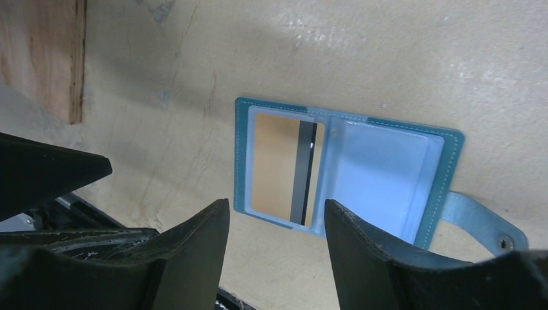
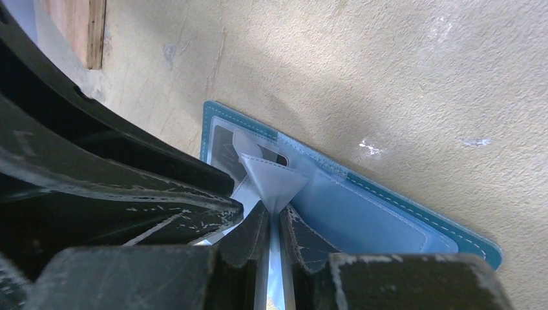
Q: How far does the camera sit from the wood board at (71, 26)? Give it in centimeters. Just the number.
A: 26.9
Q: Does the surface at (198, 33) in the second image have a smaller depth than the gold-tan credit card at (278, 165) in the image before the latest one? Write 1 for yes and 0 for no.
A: 1
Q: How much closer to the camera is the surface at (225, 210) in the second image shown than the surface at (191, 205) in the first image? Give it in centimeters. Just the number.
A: 15.4
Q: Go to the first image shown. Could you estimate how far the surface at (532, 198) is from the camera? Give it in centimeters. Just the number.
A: 16.6
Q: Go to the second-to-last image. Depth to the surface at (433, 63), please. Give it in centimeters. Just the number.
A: 16.6
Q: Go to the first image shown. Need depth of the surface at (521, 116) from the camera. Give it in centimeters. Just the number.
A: 15.7
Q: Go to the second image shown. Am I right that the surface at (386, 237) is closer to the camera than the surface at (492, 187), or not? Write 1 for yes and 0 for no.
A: 0
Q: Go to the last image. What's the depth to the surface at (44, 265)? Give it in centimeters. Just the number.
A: 9.0
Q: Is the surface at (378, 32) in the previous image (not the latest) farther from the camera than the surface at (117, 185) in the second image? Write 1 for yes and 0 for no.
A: 1
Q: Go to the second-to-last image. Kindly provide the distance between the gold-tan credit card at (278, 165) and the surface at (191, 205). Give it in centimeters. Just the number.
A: 11.3
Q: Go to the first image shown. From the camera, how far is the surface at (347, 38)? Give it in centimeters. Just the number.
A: 18.1
